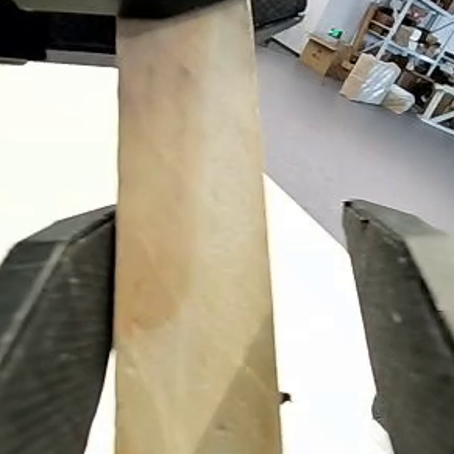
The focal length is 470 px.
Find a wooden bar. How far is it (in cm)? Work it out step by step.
Location: (186, 138)
Edge pixels: (117, 256), (267, 249)
Apparent size = √((267 - 117)² + (256 - 249)²) = 150 px
Real size ≈ 2.7 cm
Distance from the camera = focal length × real size / apparent size = 470 × 2.7 / 150 = 8.5 cm
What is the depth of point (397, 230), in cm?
7.9
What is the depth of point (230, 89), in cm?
9.1
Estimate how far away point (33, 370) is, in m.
0.062
